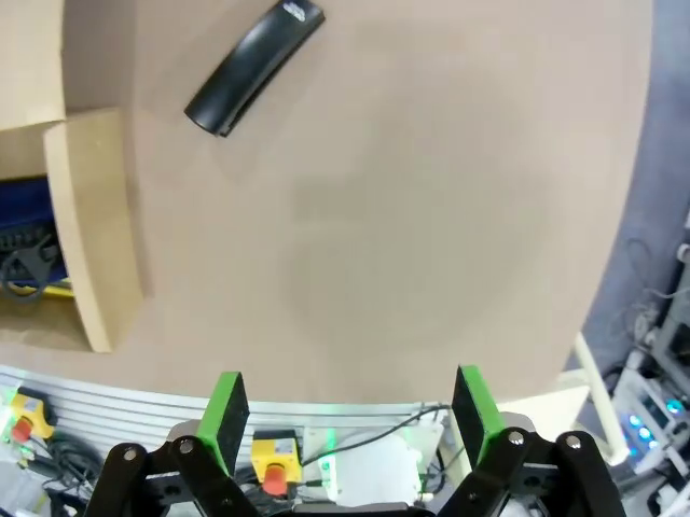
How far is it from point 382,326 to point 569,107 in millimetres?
271

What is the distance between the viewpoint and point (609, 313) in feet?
5.009

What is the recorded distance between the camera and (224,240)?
0.321 meters

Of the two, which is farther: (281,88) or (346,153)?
(346,153)

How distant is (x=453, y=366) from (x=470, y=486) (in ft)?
1.106

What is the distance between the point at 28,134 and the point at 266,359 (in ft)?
1.063

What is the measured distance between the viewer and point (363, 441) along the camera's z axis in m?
0.613

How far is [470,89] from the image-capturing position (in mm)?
278

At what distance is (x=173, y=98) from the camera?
0.263m

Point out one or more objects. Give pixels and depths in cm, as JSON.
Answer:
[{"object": "stapler", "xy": [254, 66], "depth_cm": 21.9}]

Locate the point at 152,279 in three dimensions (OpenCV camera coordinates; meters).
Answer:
(-0.179, 0.014, 0.332)

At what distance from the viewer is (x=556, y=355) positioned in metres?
0.416

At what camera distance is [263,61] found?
0.219m

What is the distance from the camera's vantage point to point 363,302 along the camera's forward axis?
14.09 inches

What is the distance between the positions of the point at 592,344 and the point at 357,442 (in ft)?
4.994

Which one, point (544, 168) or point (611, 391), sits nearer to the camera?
point (544, 168)

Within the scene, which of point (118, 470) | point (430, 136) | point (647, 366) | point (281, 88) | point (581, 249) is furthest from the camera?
point (647, 366)

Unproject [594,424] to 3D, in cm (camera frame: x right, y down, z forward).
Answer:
(151.7, 98.4, 191.3)
